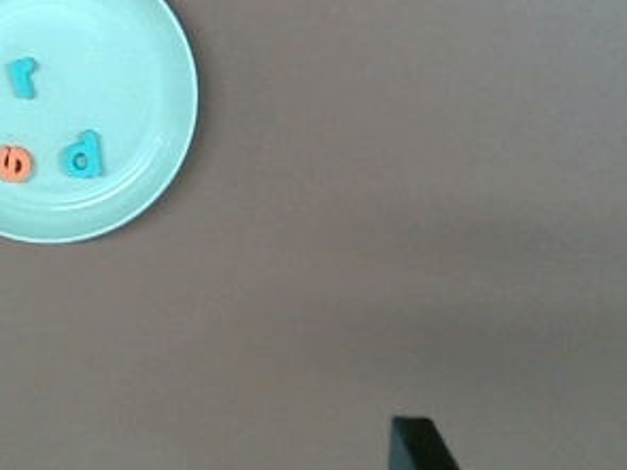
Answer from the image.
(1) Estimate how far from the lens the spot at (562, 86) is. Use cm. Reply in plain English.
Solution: The spot at (562, 86) lies at roughly 58.8 cm from the camera.
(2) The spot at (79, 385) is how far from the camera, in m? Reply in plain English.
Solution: Looking through the camera, the spot at (79, 385) is about 0.598 m away.
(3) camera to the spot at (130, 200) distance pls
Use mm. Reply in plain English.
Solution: The depth of the spot at (130, 200) is 548 mm.
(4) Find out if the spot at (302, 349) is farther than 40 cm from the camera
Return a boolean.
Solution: true
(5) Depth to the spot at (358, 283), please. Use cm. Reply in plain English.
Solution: Along the camera's viewing axis, the spot at (358, 283) is 60.6 cm out.
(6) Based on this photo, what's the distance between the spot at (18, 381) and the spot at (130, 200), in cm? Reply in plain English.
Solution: A string stretched from the spot at (18, 381) to the spot at (130, 200) would measure 16.4 cm.
